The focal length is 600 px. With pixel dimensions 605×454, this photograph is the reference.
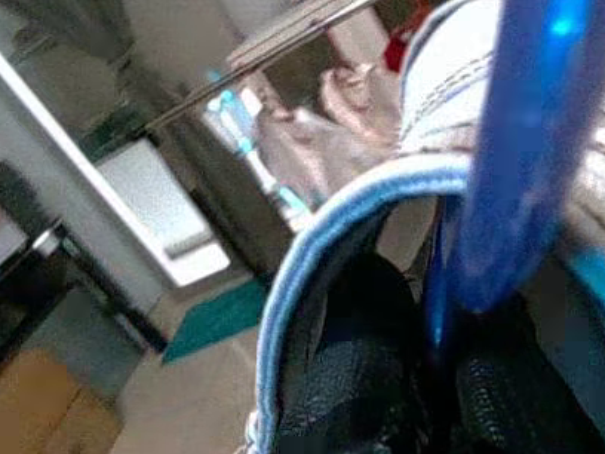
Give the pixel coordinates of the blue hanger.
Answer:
(537, 64)

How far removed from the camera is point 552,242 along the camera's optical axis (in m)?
0.064

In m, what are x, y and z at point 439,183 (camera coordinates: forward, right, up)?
(0.065, 0.015, 0.005)

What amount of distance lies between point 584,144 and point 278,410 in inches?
2.15

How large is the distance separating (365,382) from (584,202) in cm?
3.1

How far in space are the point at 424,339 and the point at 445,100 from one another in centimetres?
4.1

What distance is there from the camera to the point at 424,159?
67 millimetres

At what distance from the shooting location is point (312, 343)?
0.083m

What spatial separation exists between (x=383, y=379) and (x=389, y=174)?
23 millimetres

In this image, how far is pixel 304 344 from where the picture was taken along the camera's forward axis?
84 mm

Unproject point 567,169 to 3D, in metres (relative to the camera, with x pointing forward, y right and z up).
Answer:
(0.059, 0.027, 0.006)

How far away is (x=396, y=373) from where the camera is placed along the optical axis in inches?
2.58

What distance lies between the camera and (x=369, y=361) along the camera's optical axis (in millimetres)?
66

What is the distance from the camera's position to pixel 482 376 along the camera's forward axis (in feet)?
0.207

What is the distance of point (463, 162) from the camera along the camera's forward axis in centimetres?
6.5
